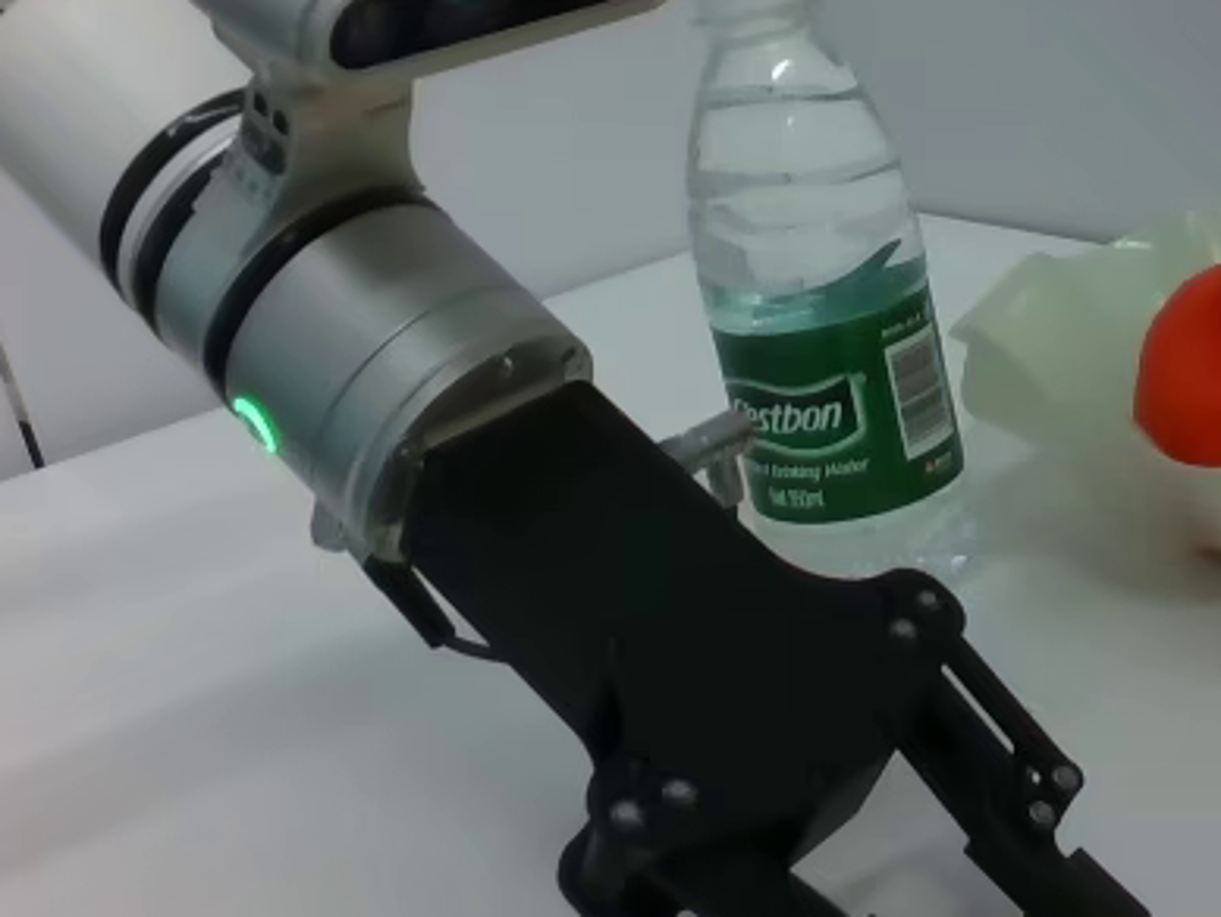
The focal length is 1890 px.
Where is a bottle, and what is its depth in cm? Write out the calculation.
Position in the image: (808, 237)
Endpoints: (701, 289), (921, 237)
Span in the image = sqrt((921 - 701)^2 + (289 - 237)^2) = 226 px
Real span ≈ 5.9 cm
Distance = focal length * real span / span in the image = 1890 * 5.9 / 226 = 49.3 cm
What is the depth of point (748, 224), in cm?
48.2
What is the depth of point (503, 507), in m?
0.328
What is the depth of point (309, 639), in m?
0.576
